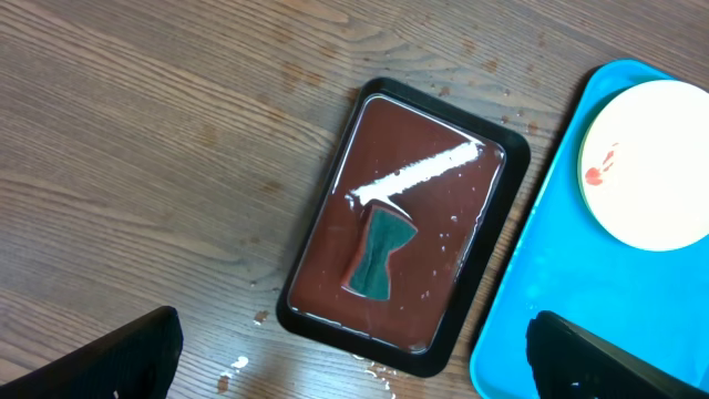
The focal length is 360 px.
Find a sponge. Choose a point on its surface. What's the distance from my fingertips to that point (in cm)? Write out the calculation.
Where the fingertips would meet: pixel (352, 327), depth ≈ 9.5 cm
Sponge: pixel (390, 231), depth ≈ 39.5 cm
Ahead = object depth - fingertip depth = 39.5 - 9.5 = 30.0 cm
Right of the fingertips ≈ 3.8 cm
Down from the fingertips ≈ 0.0 cm
Total distance = √(ahead² + right² + down²) = √(30.0² + 3.8² + 0.0²) = 30.2 cm
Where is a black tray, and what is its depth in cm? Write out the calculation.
Pixel: (422, 365)
Edge pixels: (354, 352), (452, 106)
Span in the image = √((452 - 354)² + (352 - 106)²) = 265 px
True span ≈ 28.6 cm
Distance from the camera = focal length · true span / span in the image = 360 · 28.6 / 265 = 38.9 cm
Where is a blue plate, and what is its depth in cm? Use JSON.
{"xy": [628, 292], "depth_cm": 42.1}
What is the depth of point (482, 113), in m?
0.398
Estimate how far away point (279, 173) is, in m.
0.386
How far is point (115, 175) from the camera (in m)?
0.374
